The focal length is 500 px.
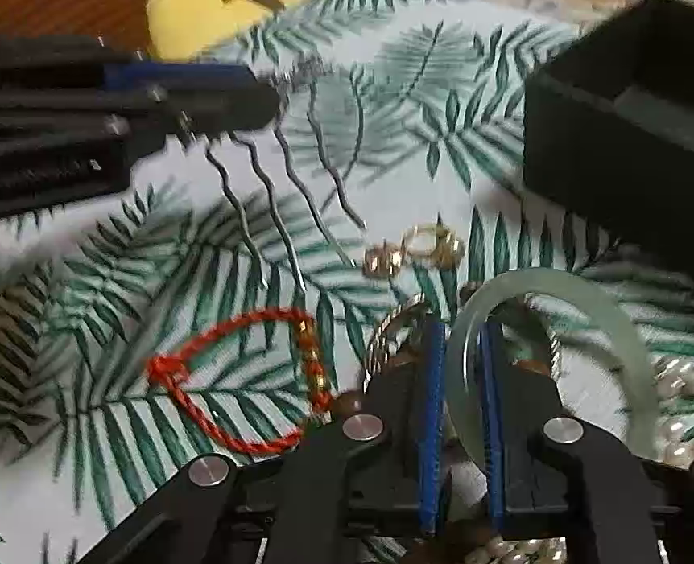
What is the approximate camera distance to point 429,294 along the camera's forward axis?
0.179 meters

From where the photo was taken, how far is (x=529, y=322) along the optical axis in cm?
15.0

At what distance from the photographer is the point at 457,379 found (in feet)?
0.423

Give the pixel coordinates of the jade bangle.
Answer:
(550, 310)

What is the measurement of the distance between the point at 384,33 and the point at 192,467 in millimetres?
316

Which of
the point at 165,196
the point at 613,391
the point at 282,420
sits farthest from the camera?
the point at 165,196

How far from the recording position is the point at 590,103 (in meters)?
0.139

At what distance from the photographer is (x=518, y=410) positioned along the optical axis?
3.36 inches

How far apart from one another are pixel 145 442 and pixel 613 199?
0.635 ft

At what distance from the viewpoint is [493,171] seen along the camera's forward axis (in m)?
0.210

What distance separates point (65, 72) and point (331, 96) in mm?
161

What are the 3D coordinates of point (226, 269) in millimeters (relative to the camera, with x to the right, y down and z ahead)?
(-52, -4, 208)

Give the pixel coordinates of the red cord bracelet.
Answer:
[238,383]

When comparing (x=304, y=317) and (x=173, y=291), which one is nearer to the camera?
(x=304, y=317)

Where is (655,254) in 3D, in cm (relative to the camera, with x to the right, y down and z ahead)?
(11.5, -0.8, 16.1)

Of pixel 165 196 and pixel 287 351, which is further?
pixel 165 196

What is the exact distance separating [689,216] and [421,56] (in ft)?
0.669

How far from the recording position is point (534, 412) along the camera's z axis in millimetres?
84

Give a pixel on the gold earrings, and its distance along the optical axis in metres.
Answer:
[415, 246], 0.193 metres

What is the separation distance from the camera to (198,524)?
0.066 meters
